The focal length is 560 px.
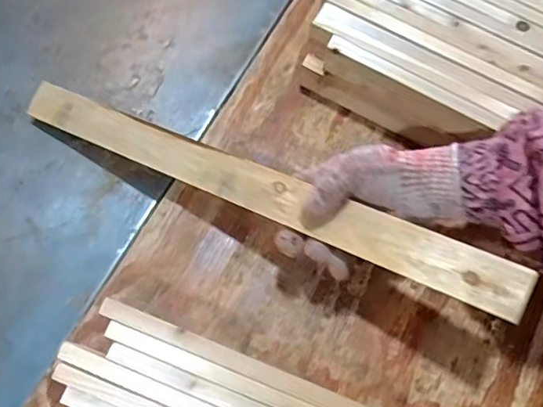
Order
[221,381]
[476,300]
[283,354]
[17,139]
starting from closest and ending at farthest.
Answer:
[476,300]
[221,381]
[283,354]
[17,139]

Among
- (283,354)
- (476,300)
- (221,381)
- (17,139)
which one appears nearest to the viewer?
(476,300)

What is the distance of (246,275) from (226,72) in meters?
0.235

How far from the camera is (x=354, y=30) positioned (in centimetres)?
52.3

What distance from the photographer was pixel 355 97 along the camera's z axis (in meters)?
0.564

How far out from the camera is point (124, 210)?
0.566 meters

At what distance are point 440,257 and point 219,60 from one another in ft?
1.117

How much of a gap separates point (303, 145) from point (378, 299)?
0.559 feet

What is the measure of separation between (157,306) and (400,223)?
0.236 meters

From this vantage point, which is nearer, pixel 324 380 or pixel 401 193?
pixel 401 193

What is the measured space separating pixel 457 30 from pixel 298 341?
32.9 cm

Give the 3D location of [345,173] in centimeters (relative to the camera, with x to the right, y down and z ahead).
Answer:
(5.8, -2.4, 43.8)

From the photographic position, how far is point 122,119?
541mm

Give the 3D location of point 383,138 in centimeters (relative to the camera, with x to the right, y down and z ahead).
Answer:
(11.6, -6.7, 57.8)

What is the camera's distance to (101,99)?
611 millimetres

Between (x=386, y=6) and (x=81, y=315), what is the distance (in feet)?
1.363

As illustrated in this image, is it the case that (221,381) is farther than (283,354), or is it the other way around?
(283,354)

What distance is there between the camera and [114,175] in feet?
1.888

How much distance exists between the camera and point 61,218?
561mm

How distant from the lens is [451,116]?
51.5 cm

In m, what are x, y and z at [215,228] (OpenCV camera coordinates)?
(-0.054, 0.024, 0.543)

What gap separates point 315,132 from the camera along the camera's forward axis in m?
0.577
